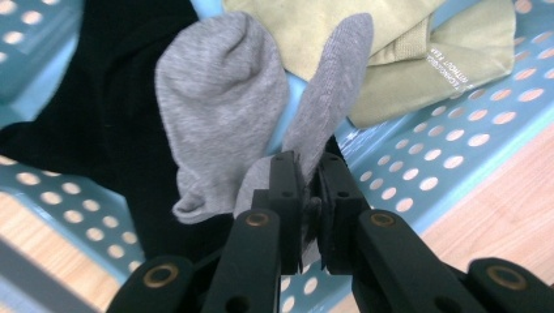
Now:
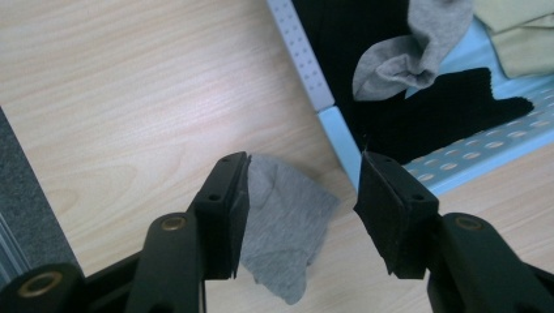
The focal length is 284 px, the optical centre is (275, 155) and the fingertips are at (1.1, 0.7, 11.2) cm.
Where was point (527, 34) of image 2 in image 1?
[368, 76]
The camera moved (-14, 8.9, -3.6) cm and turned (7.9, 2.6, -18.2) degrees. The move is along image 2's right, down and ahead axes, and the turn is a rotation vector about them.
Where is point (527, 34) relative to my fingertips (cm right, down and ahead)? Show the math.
Match in image 1: (368, 76)
Lens distortion: small
With the camera's turn undone = (368, 76) rotated by (-7.9, -2.6, 18.2) degrees = (366, 147)
Disparity in x = 366 − 527 = -161 px
Pixels from centre = 366 − 275 = 91 px
Depth = (focal length × move right − pixels from centre × move ahead) ÷ disparity = (284 × (-14) − 91 × (-3.6)) ÷ (-161) = (-3976 − (-327.6)) ÷ (-161) = -3648.4 ÷ (-161) = 22.7 cm
Right of the camera ≈ 20.3 cm
Down from the camera ≈ -9.8 cm
Offset = (right, down, depth) − fingertips = (20.3, -9.8, 22.7) − (1.1, 0.7, 11.2) = (19.2, -10.5, 11.5) cm
Is that point where the fingertips would close? no
